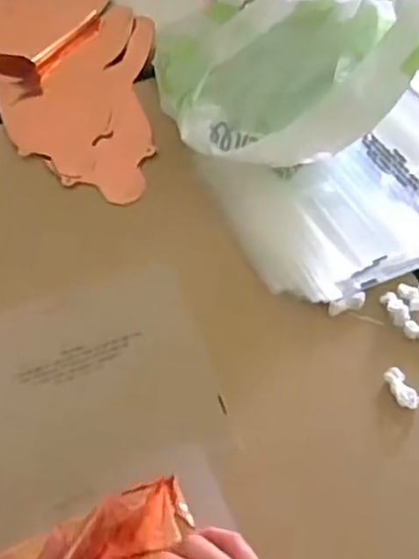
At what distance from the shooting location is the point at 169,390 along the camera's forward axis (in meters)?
0.55

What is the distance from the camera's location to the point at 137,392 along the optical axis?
55.5cm

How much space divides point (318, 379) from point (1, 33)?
0.62 meters

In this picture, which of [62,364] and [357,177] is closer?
[62,364]

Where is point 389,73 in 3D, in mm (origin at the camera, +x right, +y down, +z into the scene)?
(166, -190, 620)

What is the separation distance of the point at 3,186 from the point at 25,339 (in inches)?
7.45

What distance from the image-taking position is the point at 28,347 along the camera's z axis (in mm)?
579

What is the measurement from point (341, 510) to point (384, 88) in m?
0.37

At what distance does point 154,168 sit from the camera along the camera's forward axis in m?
0.69

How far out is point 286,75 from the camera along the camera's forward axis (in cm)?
70.7

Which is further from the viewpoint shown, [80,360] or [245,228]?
[245,228]

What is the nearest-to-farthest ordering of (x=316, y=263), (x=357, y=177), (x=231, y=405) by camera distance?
1. (x=231, y=405)
2. (x=316, y=263)
3. (x=357, y=177)

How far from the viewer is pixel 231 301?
589 mm

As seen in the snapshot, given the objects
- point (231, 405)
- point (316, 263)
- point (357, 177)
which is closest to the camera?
point (231, 405)

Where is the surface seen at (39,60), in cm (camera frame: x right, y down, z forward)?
(-21.2, -27.2, 83.3)

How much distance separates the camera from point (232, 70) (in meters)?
0.73

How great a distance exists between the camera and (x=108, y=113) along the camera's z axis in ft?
2.47

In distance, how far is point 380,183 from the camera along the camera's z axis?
0.66m

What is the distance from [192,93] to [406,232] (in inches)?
9.14

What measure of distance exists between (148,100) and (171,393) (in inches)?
14.02

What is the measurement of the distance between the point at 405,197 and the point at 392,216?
2.7 cm

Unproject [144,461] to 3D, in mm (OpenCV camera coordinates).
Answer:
(-47, 132, 523)
